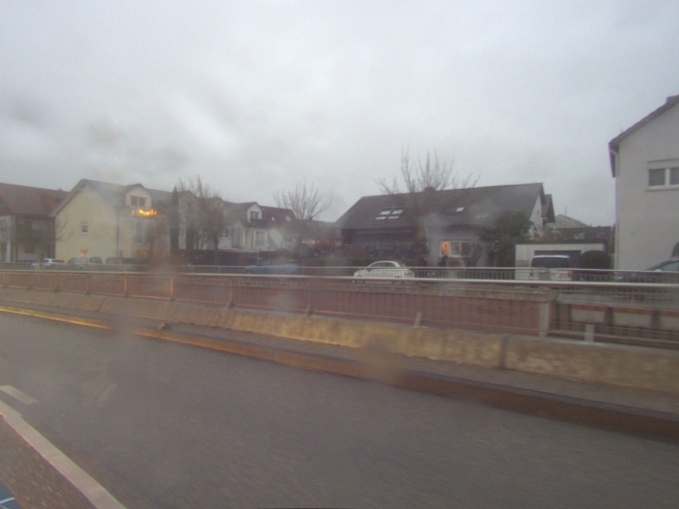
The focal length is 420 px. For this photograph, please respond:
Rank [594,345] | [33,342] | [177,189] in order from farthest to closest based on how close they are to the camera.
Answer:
[177,189] > [594,345] > [33,342]

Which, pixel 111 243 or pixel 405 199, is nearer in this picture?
pixel 405 199

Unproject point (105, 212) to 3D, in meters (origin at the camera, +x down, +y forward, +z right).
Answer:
(-4.08, 40.91, -23.52)

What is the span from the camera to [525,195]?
36.0 m

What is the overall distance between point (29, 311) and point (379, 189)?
1237 centimetres

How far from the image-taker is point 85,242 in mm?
42320

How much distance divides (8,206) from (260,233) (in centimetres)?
3039

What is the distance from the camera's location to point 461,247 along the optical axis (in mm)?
33465

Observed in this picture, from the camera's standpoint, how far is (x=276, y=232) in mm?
68420

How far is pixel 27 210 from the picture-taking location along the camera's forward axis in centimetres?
4904

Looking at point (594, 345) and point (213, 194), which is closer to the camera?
point (594, 345)

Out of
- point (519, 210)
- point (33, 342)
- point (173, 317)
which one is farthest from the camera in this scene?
point (519, 210)

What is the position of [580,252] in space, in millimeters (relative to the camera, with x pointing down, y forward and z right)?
(-104, 25901, 14023)

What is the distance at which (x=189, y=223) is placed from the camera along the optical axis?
127 ft

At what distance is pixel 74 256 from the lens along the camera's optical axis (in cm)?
4301

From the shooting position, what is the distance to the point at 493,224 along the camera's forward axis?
29971 mm

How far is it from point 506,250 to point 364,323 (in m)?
18.0

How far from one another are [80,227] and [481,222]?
128 feet

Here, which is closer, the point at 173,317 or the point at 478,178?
the point at 173,317

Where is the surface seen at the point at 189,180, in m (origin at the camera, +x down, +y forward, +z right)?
(-6.92, 39.75, -14.48)

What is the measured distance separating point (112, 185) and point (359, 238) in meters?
27.6

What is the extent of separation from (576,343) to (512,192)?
89.4 ft

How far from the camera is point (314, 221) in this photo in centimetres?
2057
